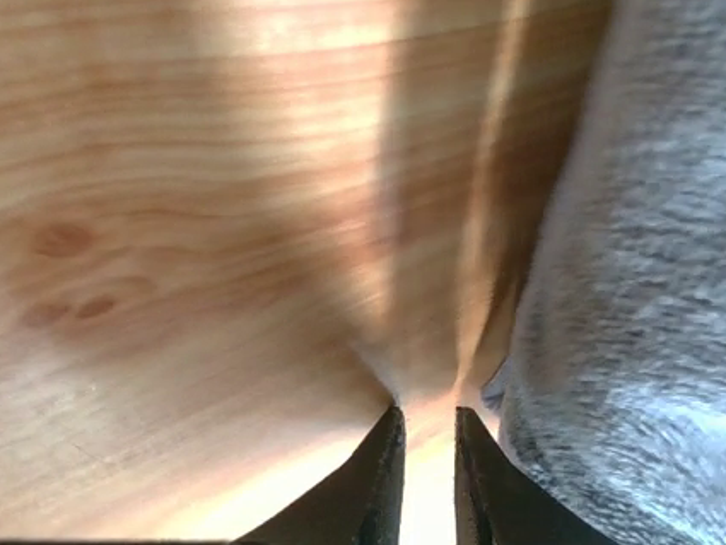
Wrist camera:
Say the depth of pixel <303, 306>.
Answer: Estimated at 97 mm.
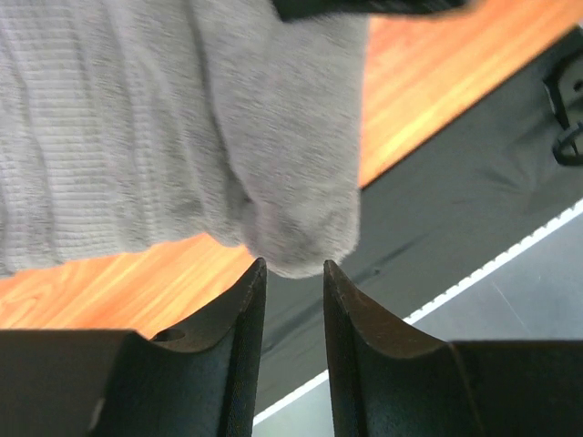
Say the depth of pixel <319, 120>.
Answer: Estimated at 133 mm.
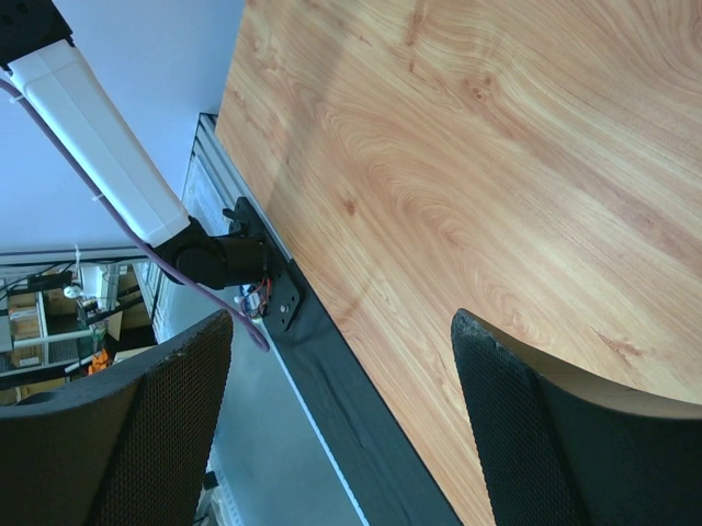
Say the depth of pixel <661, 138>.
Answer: Estimated at 220 mm.
